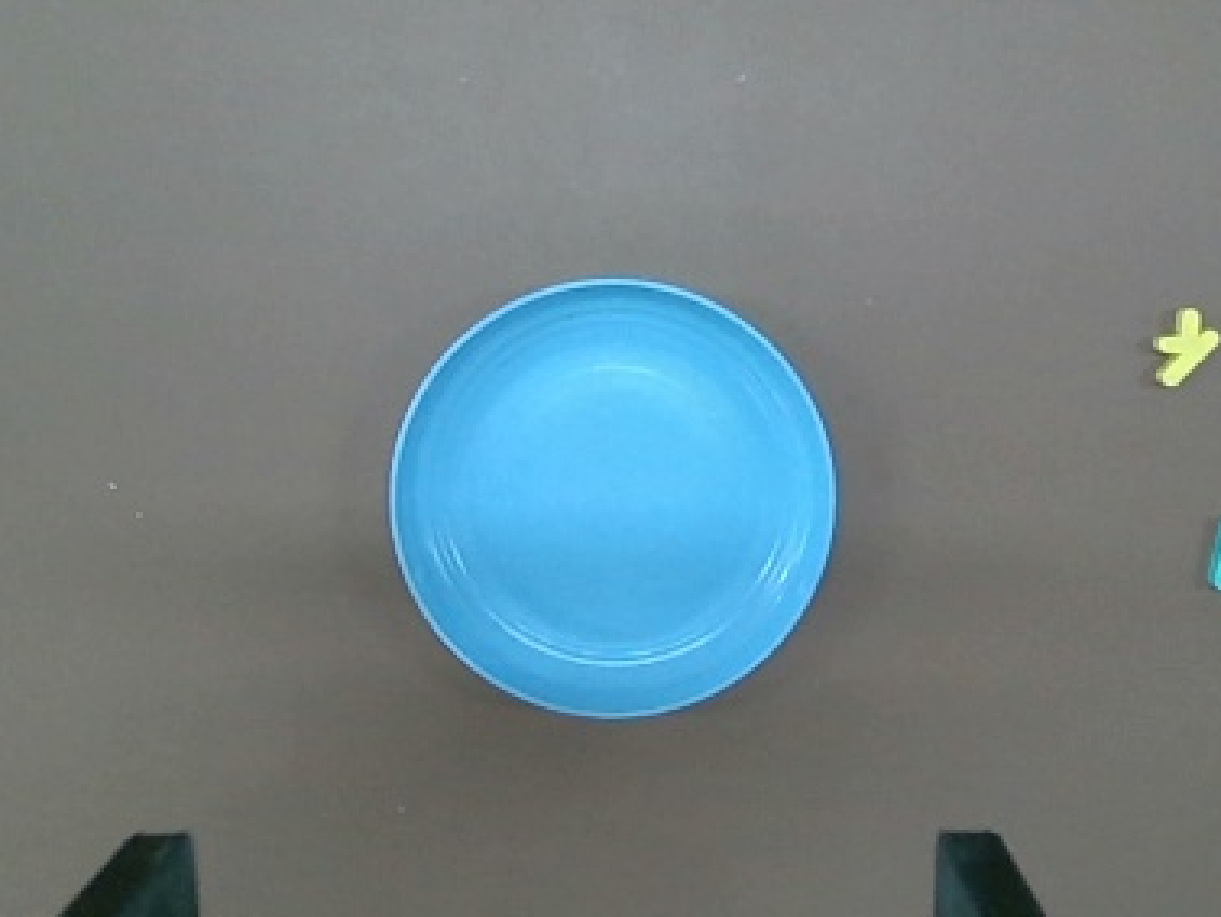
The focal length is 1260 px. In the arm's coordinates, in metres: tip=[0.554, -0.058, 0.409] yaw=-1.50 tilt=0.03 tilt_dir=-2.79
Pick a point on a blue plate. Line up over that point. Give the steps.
Blue plate: at (613, 455)
Where the gripper would land: (618, 418)
Offset right in the image ≈ -0.002 m
Offset up in the image ≈ -0.017 m
Image right, in the arm's axes = (cos(yaw), sin(yaw)) = (cos(-1.50), sin(-1.50)) = (0.071, -0.997)
Image up, in the arm's axes = (-sin(yaw), cos(yaw)) = (0.997, 0.071)
Move = offset right × image right + offset up × image up = -0.002 × (0.071, -0.997) + (-0.017) × (0.997, 0.071) = (-0.017, 0.001) m
Goal = tip + move = (0.554, -0.058) + (-0.017, 0.001) = (0.537, -0.057) m
Distance to move = √((-0.017)² + 0.001²) = 0.017 m
Already lined up (within 0.02 m)? 0.017 < 0.02, so yes
